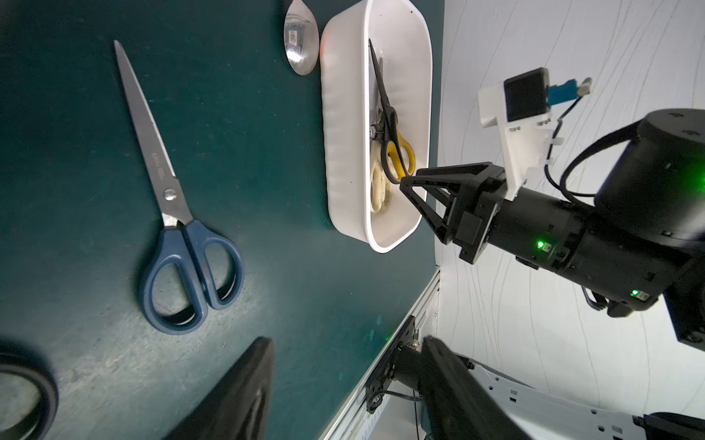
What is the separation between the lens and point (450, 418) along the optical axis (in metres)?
0.078

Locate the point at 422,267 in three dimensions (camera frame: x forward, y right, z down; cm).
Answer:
(57.9, 17.3, 11.9)

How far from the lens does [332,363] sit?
330 millimetres

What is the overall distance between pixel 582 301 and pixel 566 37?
0.495m

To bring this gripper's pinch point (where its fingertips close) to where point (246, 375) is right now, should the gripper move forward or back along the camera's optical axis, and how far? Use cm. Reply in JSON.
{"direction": "back", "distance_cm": 2.1}

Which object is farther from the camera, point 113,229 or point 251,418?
point 113,229

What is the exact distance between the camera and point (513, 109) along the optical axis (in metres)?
0.196

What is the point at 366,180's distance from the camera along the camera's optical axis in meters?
0.223

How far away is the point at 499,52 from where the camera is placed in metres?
0.505

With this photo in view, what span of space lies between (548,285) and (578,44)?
45.4 cm

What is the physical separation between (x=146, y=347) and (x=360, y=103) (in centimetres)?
22.5

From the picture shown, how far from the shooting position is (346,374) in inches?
14.26

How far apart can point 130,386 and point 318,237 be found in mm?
178

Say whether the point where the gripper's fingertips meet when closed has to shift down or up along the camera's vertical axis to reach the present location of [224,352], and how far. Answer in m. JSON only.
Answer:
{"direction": "down", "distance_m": 0.057}

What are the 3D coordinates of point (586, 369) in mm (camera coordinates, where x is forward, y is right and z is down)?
(558, 539, 331)

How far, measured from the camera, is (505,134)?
0.202 m

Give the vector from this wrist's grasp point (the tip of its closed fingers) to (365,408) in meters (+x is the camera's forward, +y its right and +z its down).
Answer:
(0.332, 0.028, 0.267)

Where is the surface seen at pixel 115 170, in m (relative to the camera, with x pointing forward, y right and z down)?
(0.136, -0.129, -0.022)

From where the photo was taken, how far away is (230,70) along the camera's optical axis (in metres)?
0.178

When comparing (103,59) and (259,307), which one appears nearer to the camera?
(103,59)

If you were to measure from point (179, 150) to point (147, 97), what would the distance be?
0.100 ft

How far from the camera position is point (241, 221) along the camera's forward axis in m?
0.200

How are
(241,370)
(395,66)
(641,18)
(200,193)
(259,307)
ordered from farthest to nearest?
1. (641,18)
2. (395,66)
3. (259,307)
4. (200,193)
5. (241,370)

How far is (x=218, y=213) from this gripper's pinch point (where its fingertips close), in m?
0.142

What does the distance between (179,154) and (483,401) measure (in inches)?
7.57

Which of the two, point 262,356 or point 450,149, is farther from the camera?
point 450,149

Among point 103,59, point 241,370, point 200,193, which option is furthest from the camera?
point 200,193
